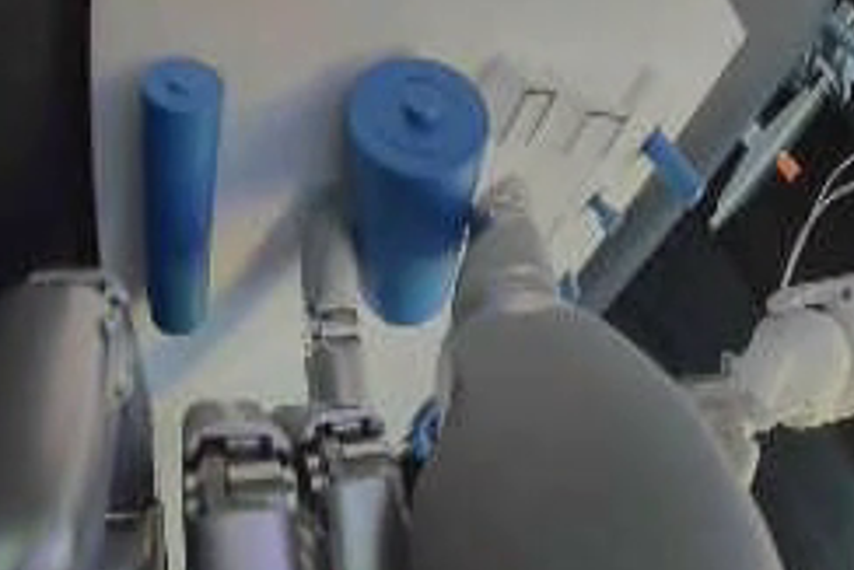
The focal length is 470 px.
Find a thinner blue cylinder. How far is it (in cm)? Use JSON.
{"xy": [180, 194], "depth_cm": 7.4}
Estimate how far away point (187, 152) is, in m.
0.07
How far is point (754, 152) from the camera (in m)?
1.36
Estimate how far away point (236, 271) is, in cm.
12.2
